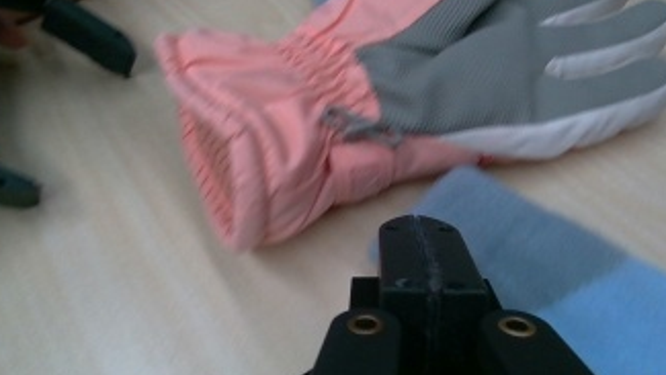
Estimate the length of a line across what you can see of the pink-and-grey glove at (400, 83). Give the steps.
Actual size ~ 21.2 cm
Opposite edges: (185, 149), (663, 3)
Size in pixels = sqrt((663 - 185)**2 + (149 - 3)**2) = 500 px
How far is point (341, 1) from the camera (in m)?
0.18
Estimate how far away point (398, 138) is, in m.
0.15
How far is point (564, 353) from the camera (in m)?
0.06
